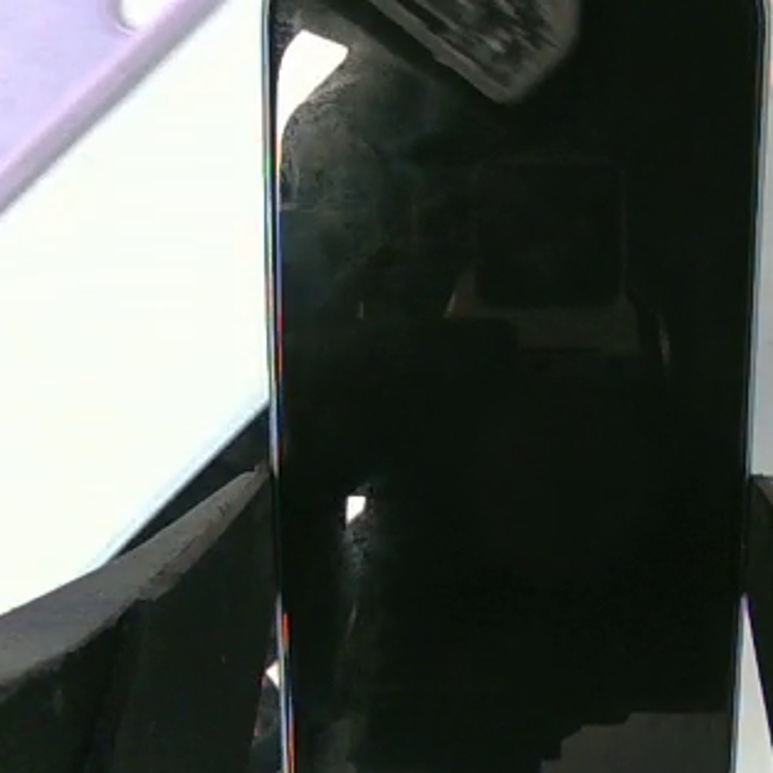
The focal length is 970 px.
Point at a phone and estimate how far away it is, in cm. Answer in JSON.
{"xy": [514, 287], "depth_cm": 13.6}
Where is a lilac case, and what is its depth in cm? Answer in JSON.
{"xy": [20, 3], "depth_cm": 26.8}
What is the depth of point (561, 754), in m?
0.15
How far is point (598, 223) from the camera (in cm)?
13.4
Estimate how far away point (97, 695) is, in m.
0.08
